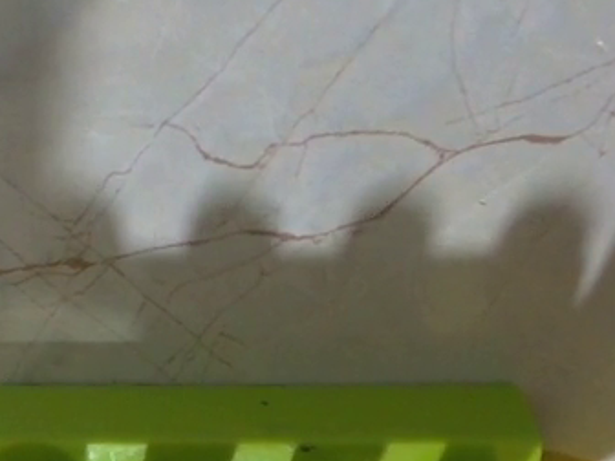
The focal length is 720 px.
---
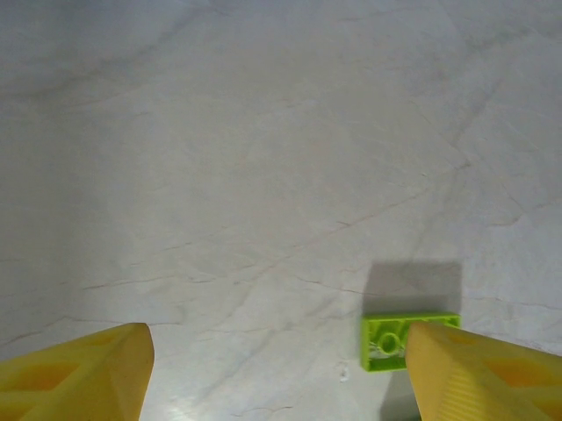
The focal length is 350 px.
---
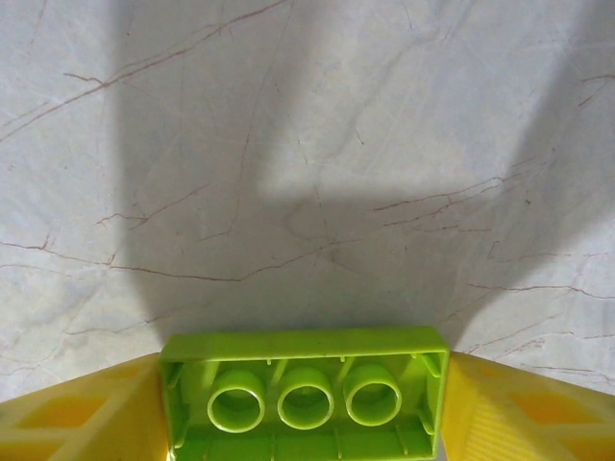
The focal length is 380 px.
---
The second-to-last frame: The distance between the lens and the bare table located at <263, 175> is 20.3cm.
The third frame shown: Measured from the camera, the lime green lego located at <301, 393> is 9.3cm away.
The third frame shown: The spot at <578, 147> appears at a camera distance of 8.6cm.
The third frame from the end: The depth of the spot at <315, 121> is 7.1cm.
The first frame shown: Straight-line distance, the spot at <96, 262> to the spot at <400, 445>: 3.9cm.
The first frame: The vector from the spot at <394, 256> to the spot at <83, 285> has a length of 3.4cm.
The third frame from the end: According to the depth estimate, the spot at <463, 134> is 7.3cm from the camera.
